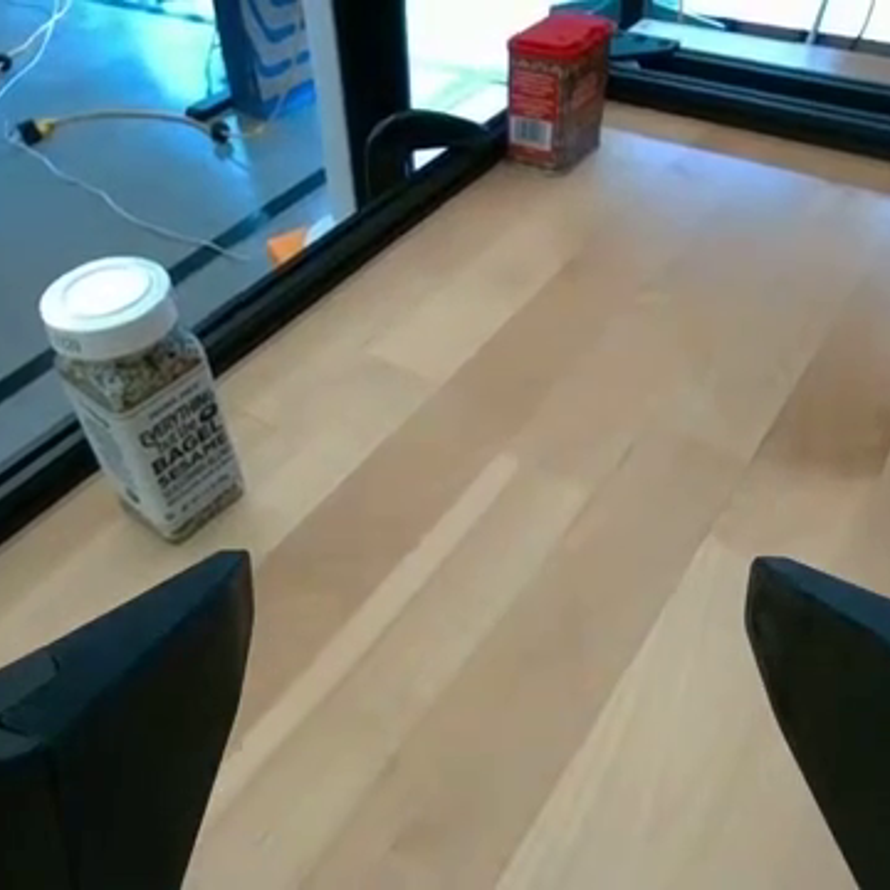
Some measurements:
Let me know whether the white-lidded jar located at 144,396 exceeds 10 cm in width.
No
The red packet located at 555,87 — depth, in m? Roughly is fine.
0.49 m
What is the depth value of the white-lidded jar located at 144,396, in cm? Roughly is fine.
28 cm
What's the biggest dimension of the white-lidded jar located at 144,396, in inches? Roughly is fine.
4 in
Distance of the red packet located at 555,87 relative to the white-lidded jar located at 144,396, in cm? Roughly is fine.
35 cm
